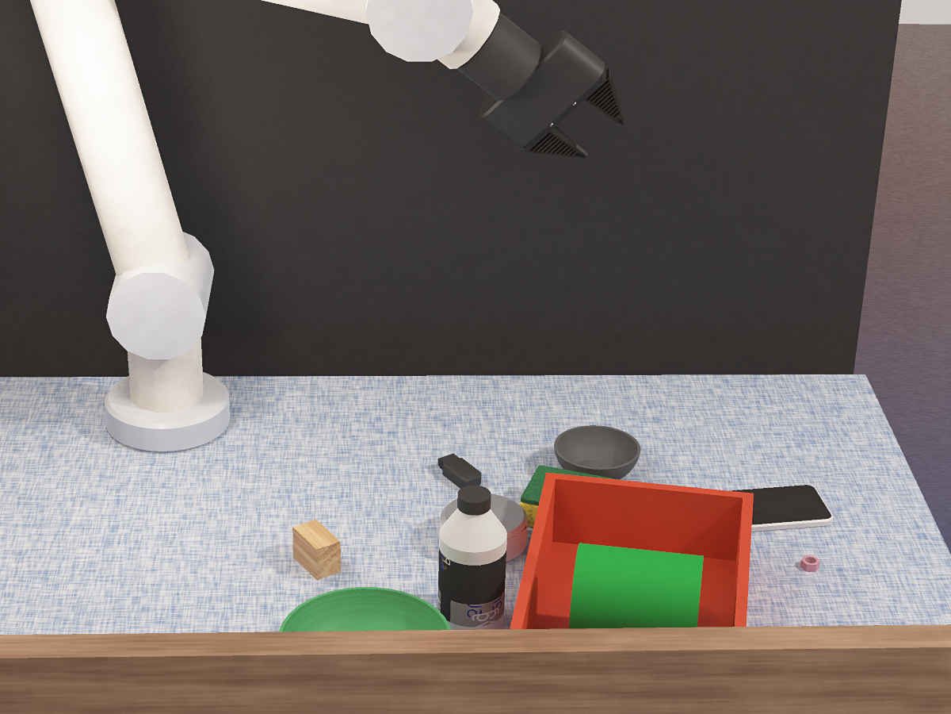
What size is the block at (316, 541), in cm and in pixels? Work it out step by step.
Physical size ~ 5.9 cm
Edge pixels: (316, 520), (316, 579)
Size in pixels = 579 - 520 = 59 px
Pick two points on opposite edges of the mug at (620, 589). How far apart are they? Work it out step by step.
Physical size ~ 11.0 cm
Edge pixels: (572, 585), (699, 597)
Size in pixels = sqrt((699 - 572)**2 + (597 - 585)**2) = 128 px
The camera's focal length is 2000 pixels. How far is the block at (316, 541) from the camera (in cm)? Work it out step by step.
Distance from the camera = focal length * physical size / size in pixels = 2000 * 5.9 / 59 = 200.0 cm
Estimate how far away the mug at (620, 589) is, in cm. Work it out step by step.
Distance from the camera = focal length * physical size / size in pixels = 2000 * 11.0 / 128 = 171.9 cm
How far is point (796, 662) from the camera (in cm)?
104.0
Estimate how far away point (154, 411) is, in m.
2.102
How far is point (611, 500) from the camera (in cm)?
192.9
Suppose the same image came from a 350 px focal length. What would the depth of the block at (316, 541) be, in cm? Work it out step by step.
Distance from the camera = focal length * physical size / size in pixels = 350 * 5.9 / 59 = 35.0 cm
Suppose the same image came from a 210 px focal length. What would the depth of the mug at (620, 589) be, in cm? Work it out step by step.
Distance from the camera = focal length * physical size / size in pixels = 210 * 11.0 / 128 = 18.0 cm
